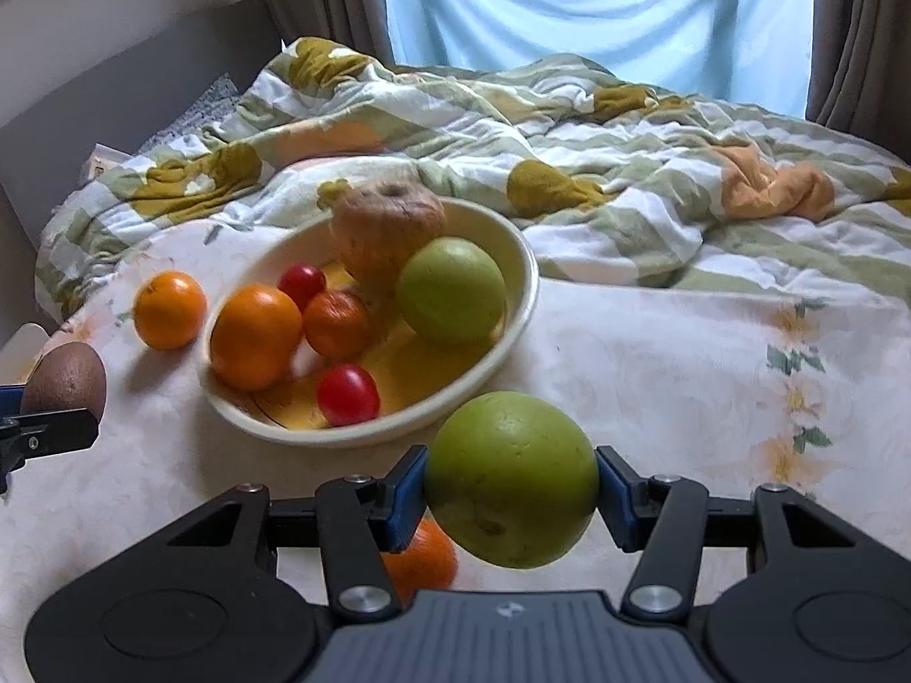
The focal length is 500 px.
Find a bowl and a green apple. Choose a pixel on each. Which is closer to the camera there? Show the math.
Bowl: pixel (525, 276), depth ≈ 25.5 cm
Green apple: pixel (512, 478), depth ≈ 10.9 cm
Depths: 10.9 < 25.5
Answer: green apple
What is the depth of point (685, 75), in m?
1.196
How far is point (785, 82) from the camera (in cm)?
108.6
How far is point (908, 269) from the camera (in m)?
0.520
